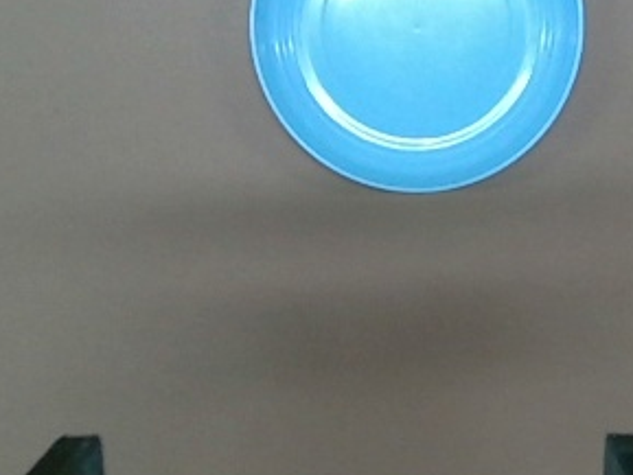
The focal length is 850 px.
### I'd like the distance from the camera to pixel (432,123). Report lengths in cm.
51.5 cm

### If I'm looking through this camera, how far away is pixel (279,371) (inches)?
22.3 in

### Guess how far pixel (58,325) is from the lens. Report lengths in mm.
574 mm

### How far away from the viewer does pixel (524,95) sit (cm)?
50.4 cm

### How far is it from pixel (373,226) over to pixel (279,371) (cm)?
11.3 cm

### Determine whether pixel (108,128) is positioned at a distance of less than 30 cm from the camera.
no

